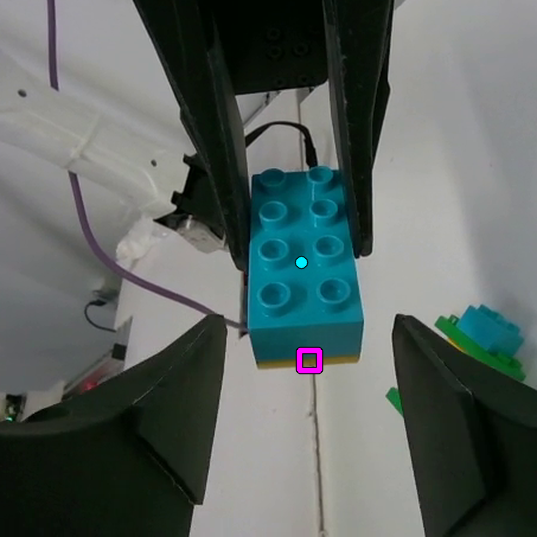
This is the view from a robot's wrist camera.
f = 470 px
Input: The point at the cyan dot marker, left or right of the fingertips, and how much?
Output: 0.002 m left.
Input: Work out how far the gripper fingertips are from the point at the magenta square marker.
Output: Roughly 0.013 m.
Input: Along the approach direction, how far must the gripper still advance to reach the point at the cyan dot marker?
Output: Roughly 0.008 m.
